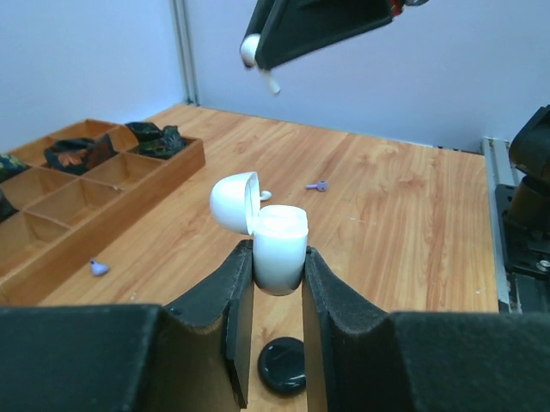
[request] I want to know how far pixel (x=329, y=261) is from the camera. Report lengths in centimetres. Roughly is fine. Leave out the unit.
[reply] 40
[request] Could you check which is nearer to the camera, pixel (x=28, y=319) or pixel (x=198, y=72)?
[reply] pixel (x=28, y=319)
[request] What's the extra depth of pixel (x=308, y=179) beyond pixel (x=307, y=256)? Report lengths in centimetres. Roughly is fine. Leave out the unit.
[reply] 42
[request] Give the depth of pixel (x=198, y=269) relative to the camera. Report lengths in centimetres. Roughly is fine. Leave out the unit.
[reply] 38
[request] does the camera sit more than 60cm from pixel (x=251, y=87)
[reply] Yes.
